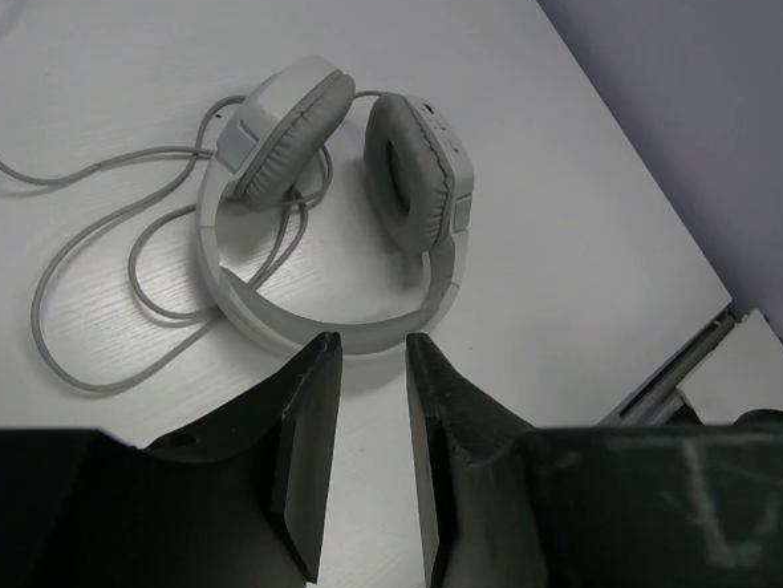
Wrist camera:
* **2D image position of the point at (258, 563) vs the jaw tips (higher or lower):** lower
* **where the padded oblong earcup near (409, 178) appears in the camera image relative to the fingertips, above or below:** above
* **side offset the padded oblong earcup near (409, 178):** right: 1.9 cm
